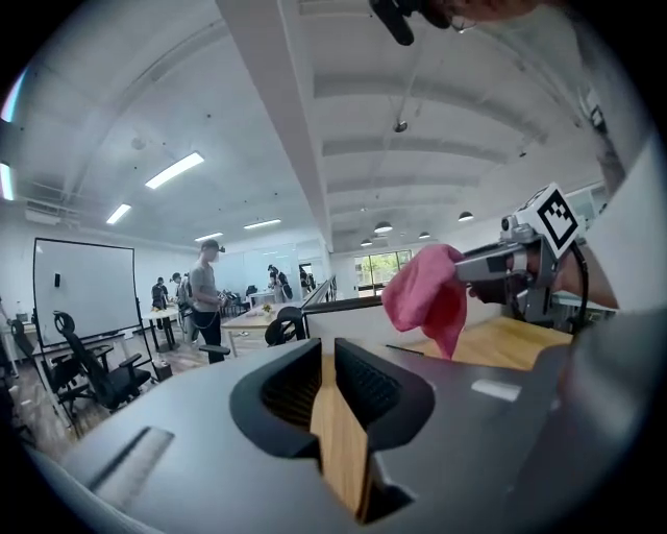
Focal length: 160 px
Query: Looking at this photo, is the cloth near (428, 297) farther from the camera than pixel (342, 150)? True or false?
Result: false
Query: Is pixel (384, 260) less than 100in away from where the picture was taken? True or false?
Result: false
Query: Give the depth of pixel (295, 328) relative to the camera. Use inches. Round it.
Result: 31
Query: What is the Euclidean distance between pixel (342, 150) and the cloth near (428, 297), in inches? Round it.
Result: 153
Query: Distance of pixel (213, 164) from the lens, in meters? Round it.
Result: 2.60
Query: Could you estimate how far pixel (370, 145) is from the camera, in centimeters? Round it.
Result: 302
